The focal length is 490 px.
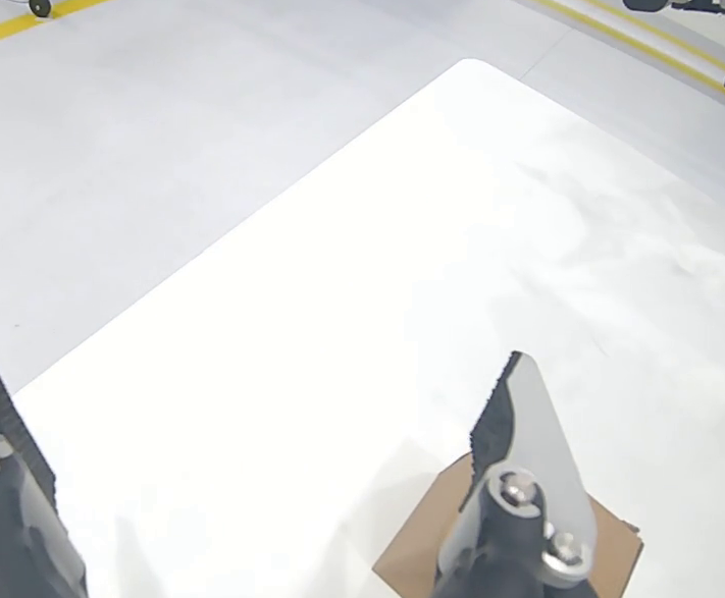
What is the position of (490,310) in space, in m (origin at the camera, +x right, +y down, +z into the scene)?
(0.105, 0.010, 0.436)

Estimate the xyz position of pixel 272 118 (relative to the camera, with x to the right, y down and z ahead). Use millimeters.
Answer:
(-281, -573, 1557)

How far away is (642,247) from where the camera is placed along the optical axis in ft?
1.84

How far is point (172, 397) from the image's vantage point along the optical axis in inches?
11.58

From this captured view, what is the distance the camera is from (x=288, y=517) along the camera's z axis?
0.28 metres

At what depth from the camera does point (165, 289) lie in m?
0.34

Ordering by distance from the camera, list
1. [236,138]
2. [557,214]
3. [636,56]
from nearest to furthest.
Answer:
[557,214] < [236,138] < [636,56]

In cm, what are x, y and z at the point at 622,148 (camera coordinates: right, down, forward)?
(31.5, -18.4, 67.2)

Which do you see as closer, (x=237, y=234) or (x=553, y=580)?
(x=553, y=580)

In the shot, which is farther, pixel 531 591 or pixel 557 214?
pixel 557 214

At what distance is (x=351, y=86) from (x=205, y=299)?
1629mm

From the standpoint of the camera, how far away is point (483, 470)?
10.3 cm

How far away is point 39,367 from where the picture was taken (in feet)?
2.79

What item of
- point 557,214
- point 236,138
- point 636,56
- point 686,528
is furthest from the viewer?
point 636,56

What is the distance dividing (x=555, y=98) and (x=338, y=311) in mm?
2069

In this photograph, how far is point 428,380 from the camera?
372mm

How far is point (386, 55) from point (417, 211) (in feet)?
5.73

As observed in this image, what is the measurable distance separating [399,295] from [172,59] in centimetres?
160.0

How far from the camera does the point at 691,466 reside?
1.345 feet

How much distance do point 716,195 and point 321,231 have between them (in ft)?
6.78

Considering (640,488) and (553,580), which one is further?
(640,488)

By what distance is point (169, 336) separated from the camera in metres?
0.32

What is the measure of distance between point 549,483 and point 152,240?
1.18m
